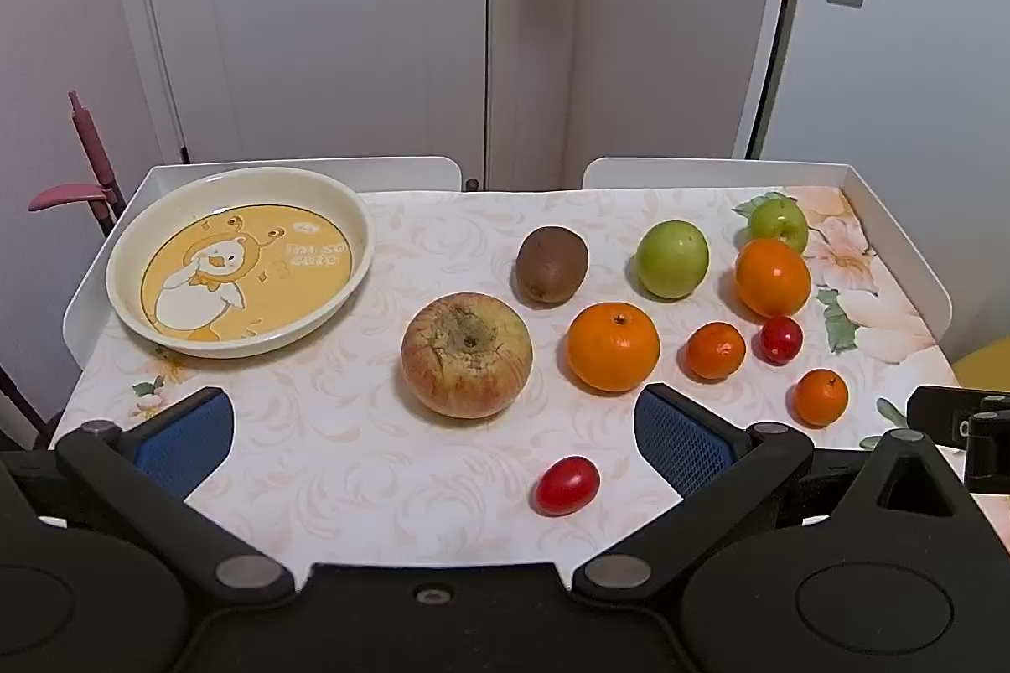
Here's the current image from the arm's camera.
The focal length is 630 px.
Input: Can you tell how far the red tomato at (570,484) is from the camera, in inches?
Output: 11.7 in
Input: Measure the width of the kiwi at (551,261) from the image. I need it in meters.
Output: 0.051 m
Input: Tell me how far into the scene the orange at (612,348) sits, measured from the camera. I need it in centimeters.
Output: 35.2 cm
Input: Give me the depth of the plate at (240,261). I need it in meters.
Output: 0.463 m
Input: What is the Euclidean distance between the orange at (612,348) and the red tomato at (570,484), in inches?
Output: 3.5 in
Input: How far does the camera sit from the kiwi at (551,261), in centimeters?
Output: 42.1 cm
